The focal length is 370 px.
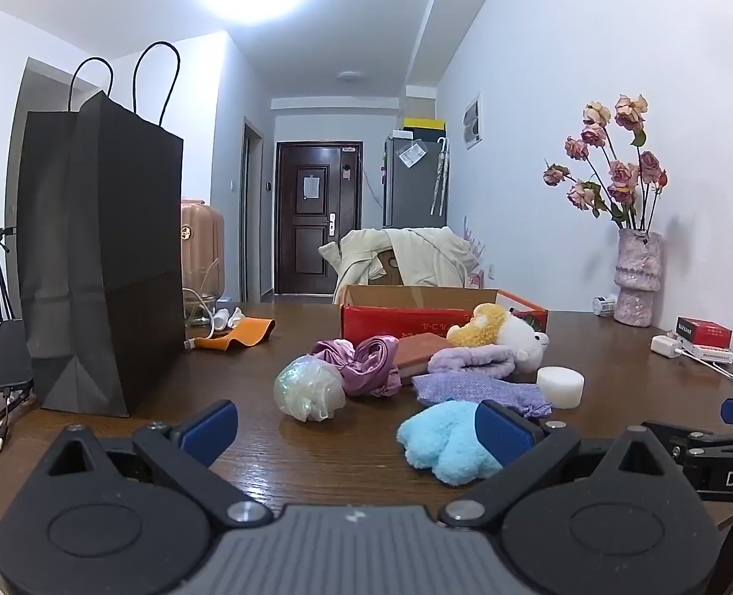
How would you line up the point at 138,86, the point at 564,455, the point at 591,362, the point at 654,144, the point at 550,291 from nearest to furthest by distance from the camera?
the point at 564,455, the point at 591,362, the point at 654,144, the point at 550,291, the point at 138,86

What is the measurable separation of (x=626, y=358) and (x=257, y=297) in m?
4.270

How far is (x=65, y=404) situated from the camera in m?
0.286

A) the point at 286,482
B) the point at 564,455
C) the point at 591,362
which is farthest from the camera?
the point at 591,362

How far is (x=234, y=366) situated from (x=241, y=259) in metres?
3.501

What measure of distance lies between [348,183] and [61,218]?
4787mm

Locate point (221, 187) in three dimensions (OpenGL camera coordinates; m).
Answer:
(-1.247, 0.963, -2.974)

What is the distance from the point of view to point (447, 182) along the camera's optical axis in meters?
3.175

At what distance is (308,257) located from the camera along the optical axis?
4.994 metres

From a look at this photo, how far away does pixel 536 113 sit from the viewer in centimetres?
141.2

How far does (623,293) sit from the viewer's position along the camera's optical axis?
784 mm

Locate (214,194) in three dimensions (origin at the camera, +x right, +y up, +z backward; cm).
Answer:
(-124.8, 86.2, -282.1)

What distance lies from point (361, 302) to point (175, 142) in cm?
46.2

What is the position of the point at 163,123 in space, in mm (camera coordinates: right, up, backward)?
(-1695, 1484, -2561)

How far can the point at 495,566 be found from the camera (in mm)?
42

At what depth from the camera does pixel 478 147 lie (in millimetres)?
2292

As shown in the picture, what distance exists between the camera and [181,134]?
2.592 m

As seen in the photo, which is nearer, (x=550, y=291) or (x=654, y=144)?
(x=654, y=144)

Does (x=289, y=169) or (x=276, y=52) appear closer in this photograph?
(x=276, y=52)

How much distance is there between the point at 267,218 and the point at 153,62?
2546 millimetres

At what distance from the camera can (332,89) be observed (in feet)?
13.327

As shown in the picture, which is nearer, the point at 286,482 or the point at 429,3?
the point at 286,482

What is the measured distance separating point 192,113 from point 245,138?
103.3 centimetres
